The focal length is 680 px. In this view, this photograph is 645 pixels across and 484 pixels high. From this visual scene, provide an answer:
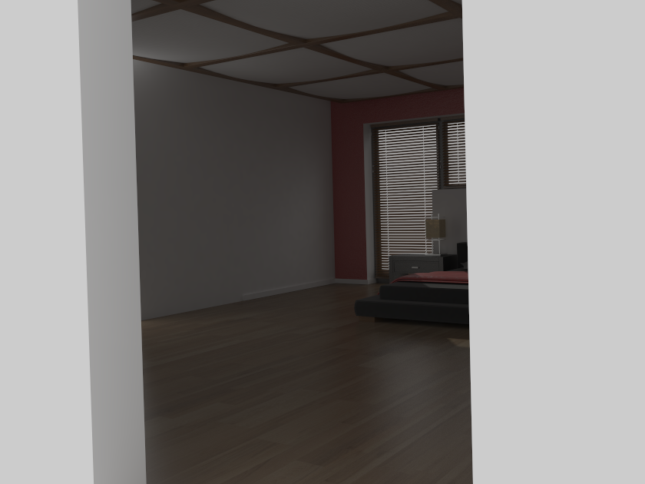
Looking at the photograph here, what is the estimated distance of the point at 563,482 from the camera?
128 cm

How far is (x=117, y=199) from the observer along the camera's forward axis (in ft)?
6.98

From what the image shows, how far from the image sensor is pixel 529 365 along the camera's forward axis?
130cm

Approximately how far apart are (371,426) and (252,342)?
87.6 inches

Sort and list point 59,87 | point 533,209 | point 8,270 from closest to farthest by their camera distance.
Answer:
1. point 533,209
2. point 59,87
3. point 8,270

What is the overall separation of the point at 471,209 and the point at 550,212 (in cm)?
16

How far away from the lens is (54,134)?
2090mm

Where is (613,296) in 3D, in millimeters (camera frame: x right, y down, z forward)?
(518, 96, 1209)

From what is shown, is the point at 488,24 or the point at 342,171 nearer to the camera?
the point at 488,24

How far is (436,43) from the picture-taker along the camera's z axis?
18.1ft

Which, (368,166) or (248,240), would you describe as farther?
(368,166)

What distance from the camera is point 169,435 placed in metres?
3.10

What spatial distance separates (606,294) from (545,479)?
374mm

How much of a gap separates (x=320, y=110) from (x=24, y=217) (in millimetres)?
6969

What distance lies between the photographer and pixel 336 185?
9115mm

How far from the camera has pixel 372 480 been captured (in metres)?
2.53

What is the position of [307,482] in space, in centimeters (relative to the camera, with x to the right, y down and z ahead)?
(-5, 88, 253)

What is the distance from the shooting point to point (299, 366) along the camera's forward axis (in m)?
4.37

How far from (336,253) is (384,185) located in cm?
113

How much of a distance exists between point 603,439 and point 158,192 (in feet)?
19.1

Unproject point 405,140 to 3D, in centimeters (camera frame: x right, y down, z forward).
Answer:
(107, -131, 870)

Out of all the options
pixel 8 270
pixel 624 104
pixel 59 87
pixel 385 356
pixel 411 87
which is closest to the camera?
pixel 624 104

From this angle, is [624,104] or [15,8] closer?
[624,104]
